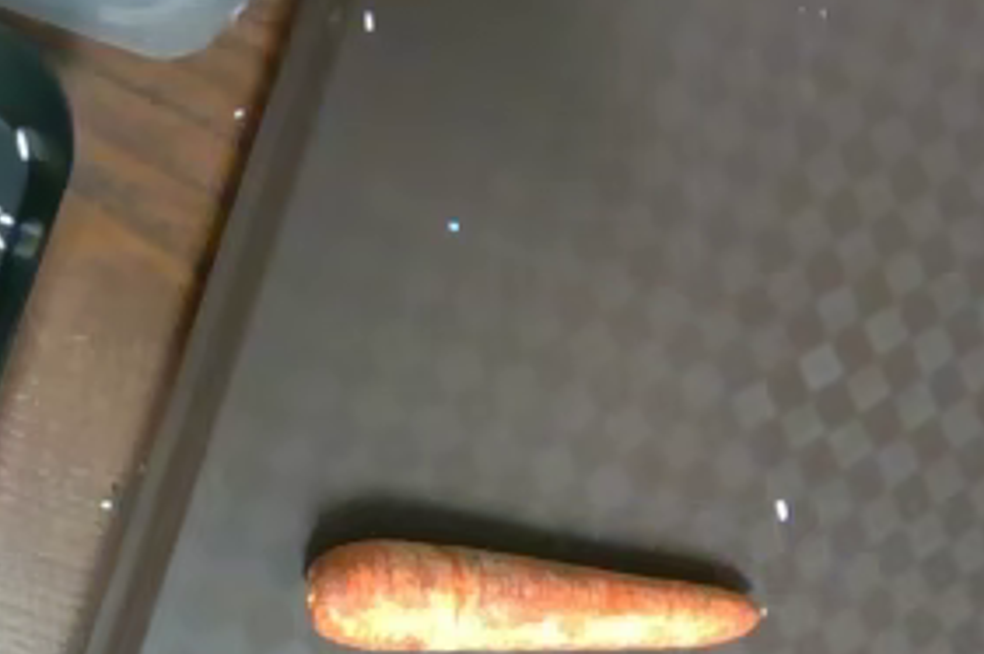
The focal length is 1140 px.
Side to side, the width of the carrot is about one inch.
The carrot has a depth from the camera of eleven inches.
